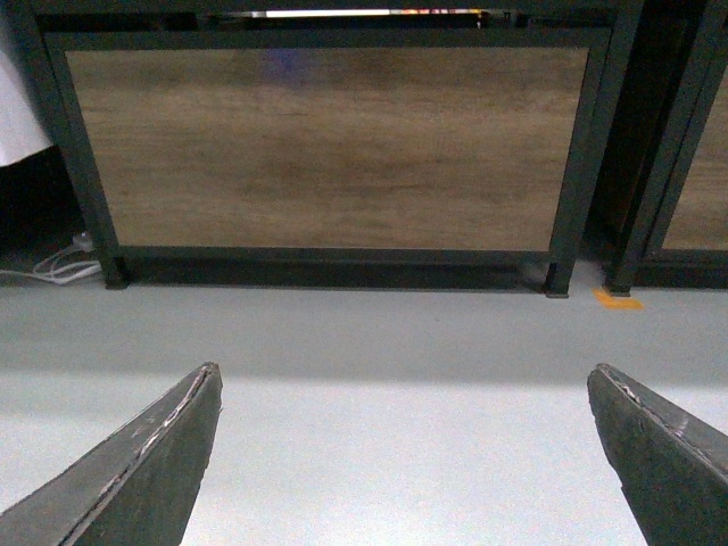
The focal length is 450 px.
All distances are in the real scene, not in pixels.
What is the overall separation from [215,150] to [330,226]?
0.28m

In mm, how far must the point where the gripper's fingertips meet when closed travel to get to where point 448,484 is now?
617

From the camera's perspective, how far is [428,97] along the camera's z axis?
828 millimetres

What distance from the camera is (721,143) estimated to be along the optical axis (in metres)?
0.89

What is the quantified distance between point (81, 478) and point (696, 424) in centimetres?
9.9

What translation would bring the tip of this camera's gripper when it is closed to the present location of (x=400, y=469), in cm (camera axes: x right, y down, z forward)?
(4.7, 25.9, 56.8)

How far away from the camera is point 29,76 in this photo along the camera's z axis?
0.85 m

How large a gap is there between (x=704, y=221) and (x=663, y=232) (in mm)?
86

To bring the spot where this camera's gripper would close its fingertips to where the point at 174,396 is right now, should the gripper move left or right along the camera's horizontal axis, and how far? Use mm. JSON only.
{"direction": "left", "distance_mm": 43}

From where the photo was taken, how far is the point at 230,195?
94.3 centimetres

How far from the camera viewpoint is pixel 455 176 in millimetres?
903

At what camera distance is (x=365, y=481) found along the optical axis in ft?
2.13

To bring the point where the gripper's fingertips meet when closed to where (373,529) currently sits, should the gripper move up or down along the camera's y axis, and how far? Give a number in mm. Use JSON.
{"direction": "down", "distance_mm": 305}

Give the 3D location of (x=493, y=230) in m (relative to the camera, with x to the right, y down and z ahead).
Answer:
(0.275, -0.103, 0.961)

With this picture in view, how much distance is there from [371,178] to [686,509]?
87.1cm

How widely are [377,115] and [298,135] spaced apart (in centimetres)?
15.5

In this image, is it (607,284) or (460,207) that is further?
(607,284)

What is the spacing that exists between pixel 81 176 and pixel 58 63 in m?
0.22

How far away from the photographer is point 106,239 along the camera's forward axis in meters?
1.02

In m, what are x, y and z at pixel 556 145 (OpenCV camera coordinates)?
(0.371, -0.257, 0.865)

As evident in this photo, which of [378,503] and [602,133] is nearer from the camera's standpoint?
[378,503]

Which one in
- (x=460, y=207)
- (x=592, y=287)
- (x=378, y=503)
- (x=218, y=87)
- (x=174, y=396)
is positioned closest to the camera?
(x=174, y=396)

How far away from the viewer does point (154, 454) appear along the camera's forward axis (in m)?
0.07

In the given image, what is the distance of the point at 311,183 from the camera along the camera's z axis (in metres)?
0.92

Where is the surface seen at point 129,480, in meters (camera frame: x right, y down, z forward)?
(-0.035, 0.031, 0.068)

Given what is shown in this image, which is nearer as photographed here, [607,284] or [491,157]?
[491,157]

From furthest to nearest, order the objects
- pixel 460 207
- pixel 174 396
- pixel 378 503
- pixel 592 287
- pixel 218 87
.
pixel 592 287, pixel 460 207, pixel 218 87, pixel 378 503, pixel 174 396
